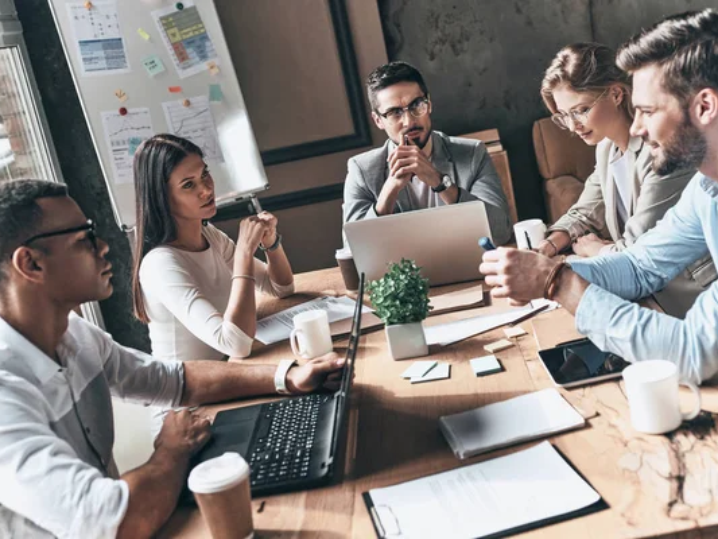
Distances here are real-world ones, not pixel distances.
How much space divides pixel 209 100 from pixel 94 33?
57 cm

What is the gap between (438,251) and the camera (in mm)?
2121

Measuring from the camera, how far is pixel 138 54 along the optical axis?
3.53 m

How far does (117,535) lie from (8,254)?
1.69 ft

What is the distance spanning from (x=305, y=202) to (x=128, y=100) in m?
1.06

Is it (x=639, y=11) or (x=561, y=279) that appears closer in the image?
(x=561, y=279)

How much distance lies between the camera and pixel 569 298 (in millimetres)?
1452

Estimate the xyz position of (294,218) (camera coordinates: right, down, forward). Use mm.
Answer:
(-344, -268, 4196)

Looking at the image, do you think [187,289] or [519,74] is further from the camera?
[519,74]

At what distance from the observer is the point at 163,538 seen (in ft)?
3.77

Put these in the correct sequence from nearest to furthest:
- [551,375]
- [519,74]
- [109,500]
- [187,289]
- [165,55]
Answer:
[109,500]
[551,375]
[187,289]
[165,55]
[519,74]

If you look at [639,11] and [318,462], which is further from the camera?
[639,11]

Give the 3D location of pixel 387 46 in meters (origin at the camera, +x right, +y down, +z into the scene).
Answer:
(0.15, -1.17, 4.14)

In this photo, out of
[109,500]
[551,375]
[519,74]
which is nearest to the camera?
[109,500]

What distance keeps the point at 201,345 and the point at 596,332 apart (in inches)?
45.6

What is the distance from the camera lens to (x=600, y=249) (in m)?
2.15

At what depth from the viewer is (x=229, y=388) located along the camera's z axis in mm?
1641

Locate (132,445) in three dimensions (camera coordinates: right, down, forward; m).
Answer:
(-0.75, 0.59, 2.63)

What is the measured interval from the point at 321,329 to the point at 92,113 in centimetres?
219

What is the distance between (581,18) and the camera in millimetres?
4161

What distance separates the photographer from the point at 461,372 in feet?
5.11

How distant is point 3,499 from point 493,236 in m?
1.73

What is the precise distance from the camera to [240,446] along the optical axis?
4.52ft
